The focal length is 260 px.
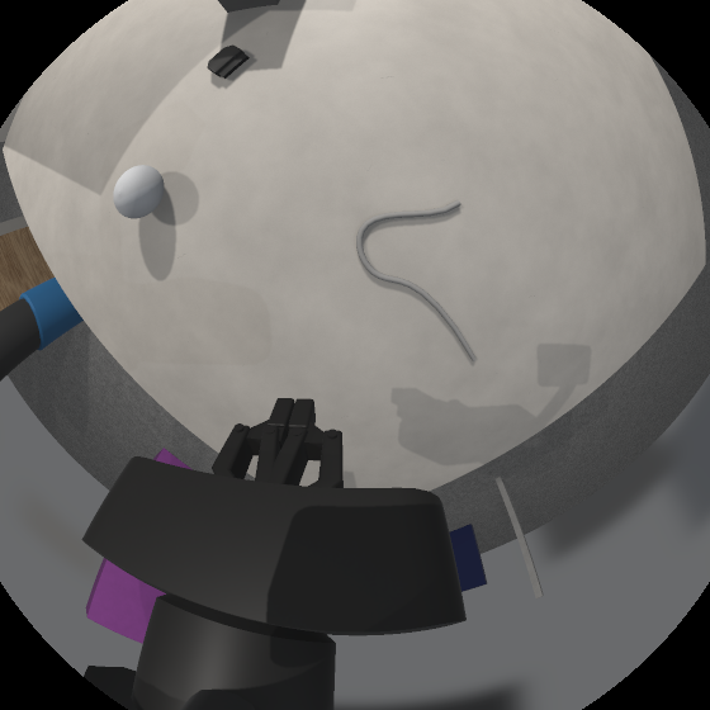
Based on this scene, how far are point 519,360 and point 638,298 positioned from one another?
0.622 feet

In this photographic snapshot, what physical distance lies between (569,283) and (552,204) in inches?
2.76

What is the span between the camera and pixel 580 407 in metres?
1.32

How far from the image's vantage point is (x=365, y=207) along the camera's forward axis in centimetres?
14.8

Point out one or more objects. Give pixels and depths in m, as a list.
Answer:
- ball [138,192]: 0.103 m

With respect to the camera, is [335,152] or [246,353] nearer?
[335,152]

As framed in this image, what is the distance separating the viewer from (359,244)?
0.16 metres

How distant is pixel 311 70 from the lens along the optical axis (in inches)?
3.77

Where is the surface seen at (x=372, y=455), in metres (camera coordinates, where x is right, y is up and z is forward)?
(0.018, -0.107, 0.264)

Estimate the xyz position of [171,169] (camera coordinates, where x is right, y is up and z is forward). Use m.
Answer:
(-0.134, 0.136, 0.124)

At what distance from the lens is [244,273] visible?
169 millimetres

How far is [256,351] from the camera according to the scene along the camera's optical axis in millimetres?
201

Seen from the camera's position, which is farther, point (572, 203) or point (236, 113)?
point (572, 203)

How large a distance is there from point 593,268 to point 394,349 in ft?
0.67

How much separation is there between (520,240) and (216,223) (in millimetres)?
219

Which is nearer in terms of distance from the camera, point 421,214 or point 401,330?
point 421,214

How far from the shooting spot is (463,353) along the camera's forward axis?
0.660 ft

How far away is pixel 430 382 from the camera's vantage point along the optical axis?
0.707 feet
